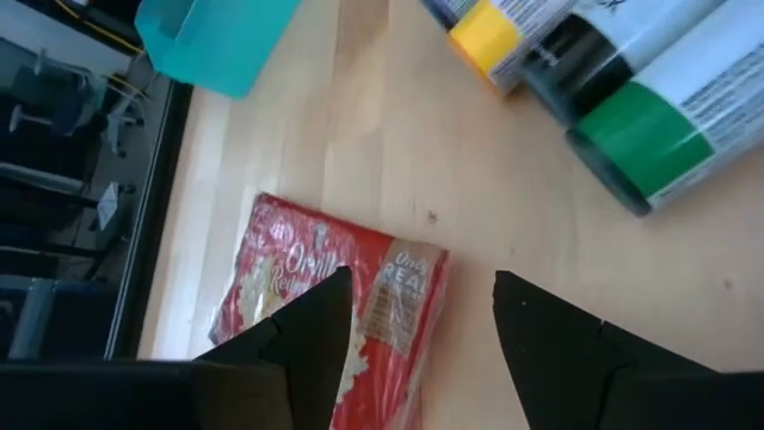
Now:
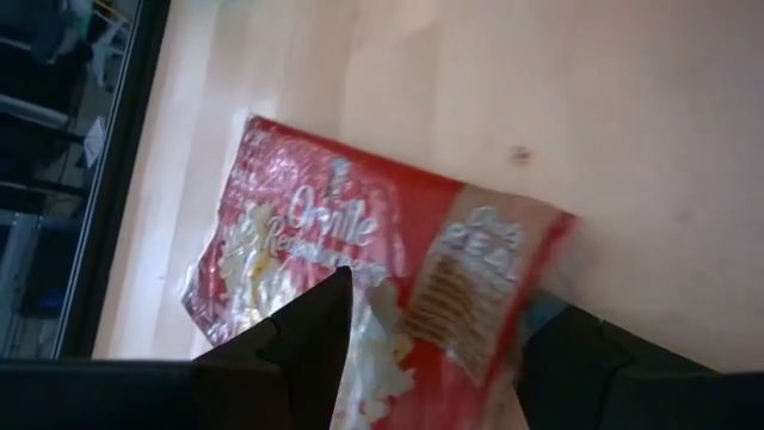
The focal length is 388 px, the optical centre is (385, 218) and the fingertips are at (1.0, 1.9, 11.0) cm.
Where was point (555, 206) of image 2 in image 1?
[440, 246]
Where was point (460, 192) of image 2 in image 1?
[391, 243]
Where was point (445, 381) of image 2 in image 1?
[387, 366]
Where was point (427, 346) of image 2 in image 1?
[374, 341]
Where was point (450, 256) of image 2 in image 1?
[386, 283]
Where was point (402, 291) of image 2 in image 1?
[360, 309]
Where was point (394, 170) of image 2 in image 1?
[354, 230]
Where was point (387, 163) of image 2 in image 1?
[350, 225]
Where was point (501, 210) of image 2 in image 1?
[412, 253]
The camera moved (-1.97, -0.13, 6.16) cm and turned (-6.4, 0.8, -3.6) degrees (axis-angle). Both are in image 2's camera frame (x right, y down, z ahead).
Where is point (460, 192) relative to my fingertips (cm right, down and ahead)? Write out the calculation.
Same point in image 1: (391, 243)
Lens distortion: small
Corrected for the turn = (391, 243) rotated by (6.4, -0.8, 3.6) degrees = (385, 200)
Parallax in x = 385 - 460 = -75 px
Pixels from centre = 385 - 385 = 0 px
Depth = (focal length * move right - pixels from centre * move ahead) / parallax = (388 * (-1.97) - 0 * 6.16) / (-75) = (-764.36 - 0) / (-75) = -764.36 / (-75) = 10.2 cm
Right of the camera = (x - centre x) * depth / focal length = (460 - 385) * 10.2 / 388 = 2.0 cm
Down from the camera = (y - centre y) * depth / focal length = (192 - 218) * 10.2 / 388 = -0.7 cm
From the fingertips = (right, down, depth) - fingertips = (2.0, -0.7, 10.2) - (1.0, 1.9, 11.0) = (1.0, -2.6, -0.8) cm
Between the fingers? no
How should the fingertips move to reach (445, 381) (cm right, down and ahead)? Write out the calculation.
Same point in image 1: (387, 366)
Lens distortion: small
Corrected for the turn = (387, 366) rotated by (6.4, -0.8, 3.6) degrees = (374, 318)
Parallax in x = 374 - 445 = -71 px
Pixels from centre = 374 - 385 = -11 px
Depth = (focal length * move right - pixels from centre * move ahead) / parallax = (388 * (-1.97) - (-11) * 6.16) / (-71) = (-764.36 - (-67.76)) / (-71) = -696.6 / (-71) = 9.8 cm
Right of the camera = (x - centre x) * depth / focal length = (445 - 385) * 9.8 / 388 = 1.5 cm
Down from the camera = (y - centre y) * depth / focal length = (381 - 218) * 9.8 / 388 = 4.1 cm
From the fingertips = (right, down, depth) - fingertips = (1.5, 4.1, 9.8) - (1.0, 1.9, 11.0) = (0.5, 2.2, -1.2) cm
Between the fingers? maybe
